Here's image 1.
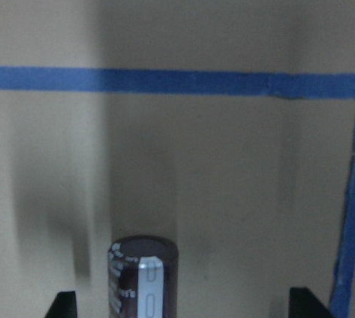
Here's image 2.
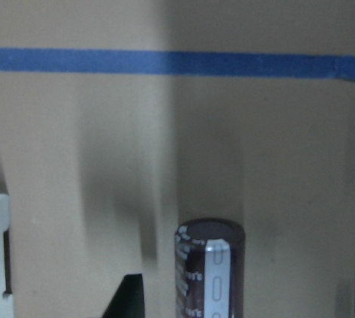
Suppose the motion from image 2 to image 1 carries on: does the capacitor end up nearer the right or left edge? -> Left
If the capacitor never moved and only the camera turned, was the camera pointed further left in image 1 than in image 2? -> No
